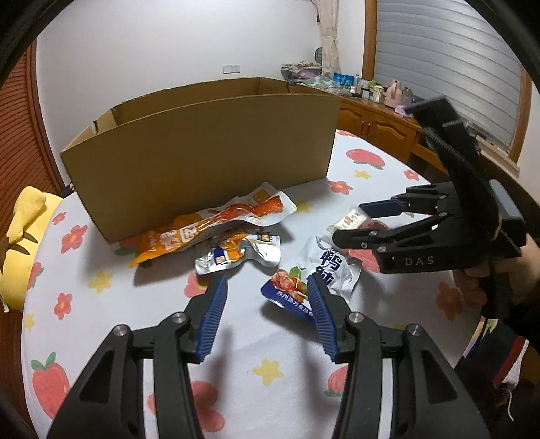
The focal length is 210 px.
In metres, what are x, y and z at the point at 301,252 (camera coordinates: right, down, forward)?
(0.031, 0.027, 0.190)

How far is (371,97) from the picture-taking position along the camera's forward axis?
4.588 ft

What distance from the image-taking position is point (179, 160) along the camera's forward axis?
172 millimetres

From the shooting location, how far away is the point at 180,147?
0.164 m

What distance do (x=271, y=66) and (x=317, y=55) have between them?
56.7cm

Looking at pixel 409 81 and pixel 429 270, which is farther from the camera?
pixel 409 81

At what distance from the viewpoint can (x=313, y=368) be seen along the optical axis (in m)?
0.117

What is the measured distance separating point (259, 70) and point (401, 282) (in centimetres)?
225.4

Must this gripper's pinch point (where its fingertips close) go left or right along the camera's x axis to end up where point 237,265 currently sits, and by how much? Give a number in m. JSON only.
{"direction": "left", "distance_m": 0.026}

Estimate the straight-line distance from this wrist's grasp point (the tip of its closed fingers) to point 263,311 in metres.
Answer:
0.038

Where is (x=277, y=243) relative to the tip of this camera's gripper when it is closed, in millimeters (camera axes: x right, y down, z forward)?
(9, -17, 54)

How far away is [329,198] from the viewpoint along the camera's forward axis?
255mm

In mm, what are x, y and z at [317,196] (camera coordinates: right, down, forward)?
(61, -35, 256)

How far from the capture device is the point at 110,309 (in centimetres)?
13.6

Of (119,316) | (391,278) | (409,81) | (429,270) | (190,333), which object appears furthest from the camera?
(409,81)

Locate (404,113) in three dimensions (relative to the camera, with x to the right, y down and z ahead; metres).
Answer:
(0.906, -0.735, 1.019)

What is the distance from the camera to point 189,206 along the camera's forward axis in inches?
8.37

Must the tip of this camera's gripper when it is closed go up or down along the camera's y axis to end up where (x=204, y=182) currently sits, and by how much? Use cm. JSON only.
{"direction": "up", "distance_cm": 7.7}

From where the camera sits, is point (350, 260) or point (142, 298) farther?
point (350, 260)

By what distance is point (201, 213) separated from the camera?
0.694 ft

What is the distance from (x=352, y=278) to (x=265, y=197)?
12.4 centimetres

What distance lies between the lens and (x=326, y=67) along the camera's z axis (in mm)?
1562

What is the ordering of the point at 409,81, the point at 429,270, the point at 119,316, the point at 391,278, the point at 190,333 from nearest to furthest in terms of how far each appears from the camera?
the point at 190,333 < the point at 429,270 < the point at 119,316 < the point at 391,278 < the point at 409,81

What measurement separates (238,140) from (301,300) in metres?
0.153

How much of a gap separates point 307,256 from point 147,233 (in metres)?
0.161

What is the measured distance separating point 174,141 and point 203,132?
0.027m

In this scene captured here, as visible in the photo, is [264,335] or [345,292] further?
[345,292]
